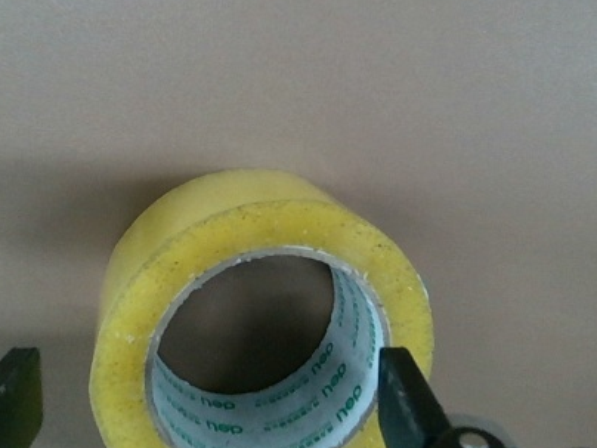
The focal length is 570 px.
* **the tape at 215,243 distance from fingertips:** 3.5 cm
